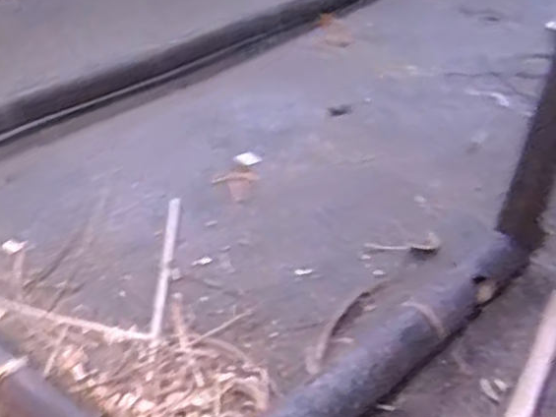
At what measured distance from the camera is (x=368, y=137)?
159.8 cm

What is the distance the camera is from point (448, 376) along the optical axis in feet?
3.50

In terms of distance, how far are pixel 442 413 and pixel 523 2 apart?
50.54 inches

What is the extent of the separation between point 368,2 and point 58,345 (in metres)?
1.37

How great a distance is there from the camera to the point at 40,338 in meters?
0.99

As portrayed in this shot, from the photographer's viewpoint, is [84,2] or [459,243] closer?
[459,243]

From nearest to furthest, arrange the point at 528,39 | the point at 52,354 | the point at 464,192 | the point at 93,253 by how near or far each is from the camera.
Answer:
the point at 52,354, the point at 93,253, the point at 464,192, the point at 528,39

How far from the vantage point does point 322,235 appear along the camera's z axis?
4.274 ft

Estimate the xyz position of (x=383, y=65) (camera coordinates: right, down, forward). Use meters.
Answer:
(0.260, -0.362, 1.888)

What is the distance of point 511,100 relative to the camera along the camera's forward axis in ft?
5.44

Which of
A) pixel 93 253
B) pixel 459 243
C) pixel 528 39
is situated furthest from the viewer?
pixel 528 39

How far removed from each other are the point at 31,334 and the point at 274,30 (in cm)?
133.6

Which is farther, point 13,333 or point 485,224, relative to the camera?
point 485,224

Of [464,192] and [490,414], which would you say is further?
[464,192]

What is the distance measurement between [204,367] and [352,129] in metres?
0.78

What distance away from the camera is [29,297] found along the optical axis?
3.352ft

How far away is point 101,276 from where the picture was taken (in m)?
1.08

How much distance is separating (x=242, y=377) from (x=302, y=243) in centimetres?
34.6

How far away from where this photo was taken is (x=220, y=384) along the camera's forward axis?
0.97 m

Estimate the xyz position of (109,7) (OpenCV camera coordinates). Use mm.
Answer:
(-509, -604, 2094)

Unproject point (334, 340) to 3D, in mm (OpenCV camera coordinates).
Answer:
(82, 201, 1060)

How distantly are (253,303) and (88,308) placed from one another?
0.26 meters

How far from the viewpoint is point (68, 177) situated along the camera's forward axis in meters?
1.28
